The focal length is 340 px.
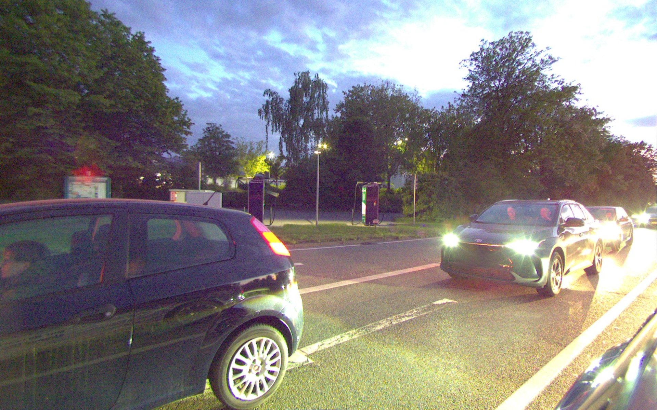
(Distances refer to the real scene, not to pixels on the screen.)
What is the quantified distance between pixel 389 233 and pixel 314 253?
564 centimetres

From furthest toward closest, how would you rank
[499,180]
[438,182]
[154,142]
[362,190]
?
1. [499,180]
2. [438,182]
3. [154,142]
4. [362,190]

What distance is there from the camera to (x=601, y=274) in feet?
23.9

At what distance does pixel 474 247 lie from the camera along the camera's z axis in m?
5.94

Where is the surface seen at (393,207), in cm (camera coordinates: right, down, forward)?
(810, 67, 3946)

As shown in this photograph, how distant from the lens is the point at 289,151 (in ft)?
116

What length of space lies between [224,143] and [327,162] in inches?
616

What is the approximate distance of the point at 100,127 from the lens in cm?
2178

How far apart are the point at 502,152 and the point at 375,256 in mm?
26125

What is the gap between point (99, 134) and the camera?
873 inches

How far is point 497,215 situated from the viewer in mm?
7925

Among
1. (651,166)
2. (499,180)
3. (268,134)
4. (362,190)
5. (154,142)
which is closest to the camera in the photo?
(362,190)

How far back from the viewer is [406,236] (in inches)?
555

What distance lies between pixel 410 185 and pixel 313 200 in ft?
43.3

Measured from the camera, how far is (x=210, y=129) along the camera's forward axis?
46429mm

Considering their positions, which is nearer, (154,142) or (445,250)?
(445,250)

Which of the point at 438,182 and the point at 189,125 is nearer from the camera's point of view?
the point at 189,125

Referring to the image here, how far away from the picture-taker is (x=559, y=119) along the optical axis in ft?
116

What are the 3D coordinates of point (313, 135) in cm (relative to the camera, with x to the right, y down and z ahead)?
(-109, -683, 3667)

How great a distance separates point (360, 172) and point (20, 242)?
117 feet

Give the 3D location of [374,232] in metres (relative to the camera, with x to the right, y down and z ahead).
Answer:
(2.22, 1.33, 15.14)

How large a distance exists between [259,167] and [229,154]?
98.5 ft

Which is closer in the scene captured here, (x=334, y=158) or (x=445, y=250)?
(x=445, y=250)
